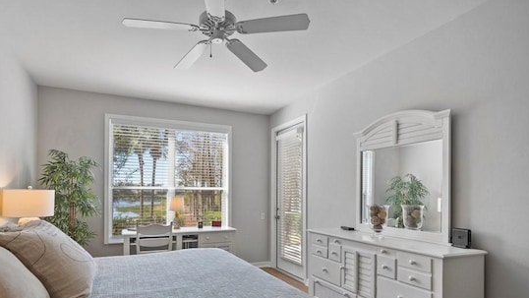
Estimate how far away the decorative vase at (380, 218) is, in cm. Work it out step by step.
Opposite edges: (378, 204), (378, 232)
Real span ≈ 26.4 cm
Apparent span = 232 − 204 = 28 px
Focal length ≈ 300 px
Distance from the camera = focal length × real span ÷ apparent span = 300 × 26.4 ÷ 28 = 282.9 cm
